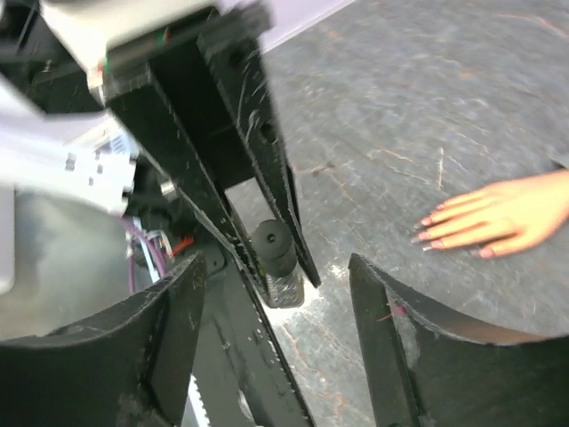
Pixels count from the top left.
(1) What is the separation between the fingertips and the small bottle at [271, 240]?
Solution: Roughly 10 mm.
